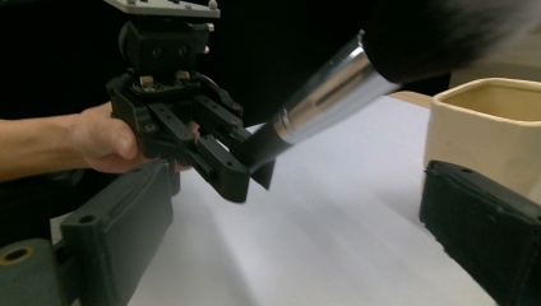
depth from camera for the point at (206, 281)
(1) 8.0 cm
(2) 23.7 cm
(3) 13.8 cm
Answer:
(2)
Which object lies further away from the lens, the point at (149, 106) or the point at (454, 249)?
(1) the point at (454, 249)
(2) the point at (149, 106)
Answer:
(2)
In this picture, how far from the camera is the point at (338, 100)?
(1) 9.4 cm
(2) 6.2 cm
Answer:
(1)
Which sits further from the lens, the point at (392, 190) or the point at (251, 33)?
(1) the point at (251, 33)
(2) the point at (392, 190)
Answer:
(1)
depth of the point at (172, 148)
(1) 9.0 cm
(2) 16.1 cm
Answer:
(2)
